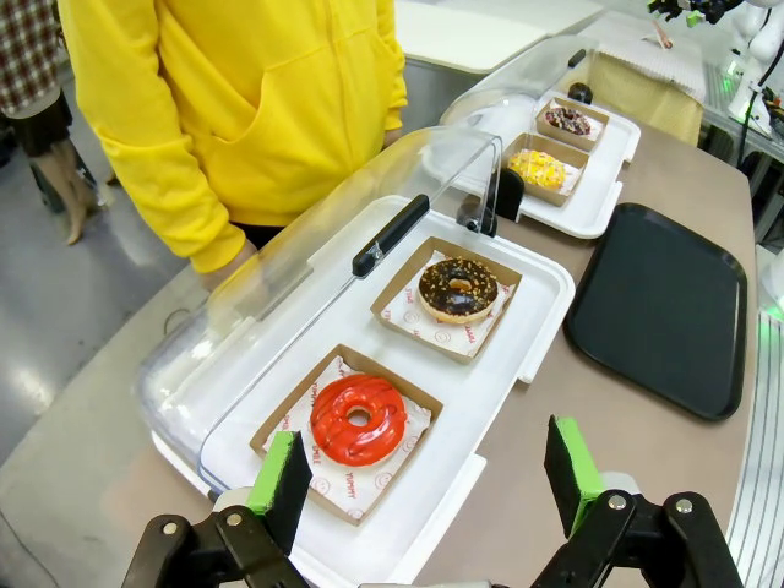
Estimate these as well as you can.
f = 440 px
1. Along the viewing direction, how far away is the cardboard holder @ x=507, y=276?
0.539 m
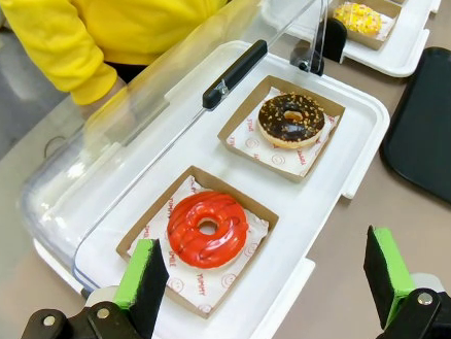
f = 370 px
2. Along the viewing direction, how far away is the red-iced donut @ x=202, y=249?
0.384 m
